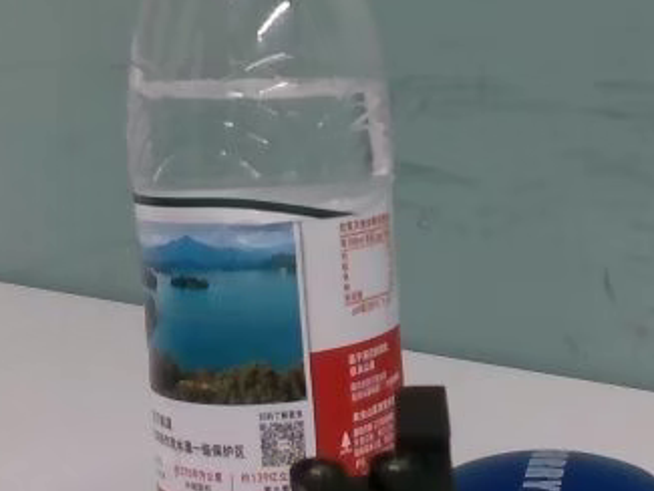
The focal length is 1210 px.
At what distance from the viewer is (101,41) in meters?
0.79

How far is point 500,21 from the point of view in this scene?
581mm

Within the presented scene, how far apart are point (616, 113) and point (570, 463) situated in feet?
0.80

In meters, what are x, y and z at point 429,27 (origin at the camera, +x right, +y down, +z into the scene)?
(0.052, -0.110, 0.610)

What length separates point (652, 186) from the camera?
21.19 inches

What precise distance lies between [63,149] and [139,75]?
1.881 feet

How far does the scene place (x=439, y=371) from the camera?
606mm

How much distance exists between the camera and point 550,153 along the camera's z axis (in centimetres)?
57.2

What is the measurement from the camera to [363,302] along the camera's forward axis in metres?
0.28

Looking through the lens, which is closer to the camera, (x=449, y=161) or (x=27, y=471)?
(x=27, y=471)

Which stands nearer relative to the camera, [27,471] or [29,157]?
[27,471]

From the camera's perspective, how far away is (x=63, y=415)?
0.56 meters

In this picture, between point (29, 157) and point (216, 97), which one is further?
point (29, 157)

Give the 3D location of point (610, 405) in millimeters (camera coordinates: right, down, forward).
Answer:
(126, 71, 534)

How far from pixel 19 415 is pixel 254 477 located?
1.039ft

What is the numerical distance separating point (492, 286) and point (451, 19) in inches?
5.31

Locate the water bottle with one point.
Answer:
(258,240)

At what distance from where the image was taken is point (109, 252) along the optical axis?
82.5 cm
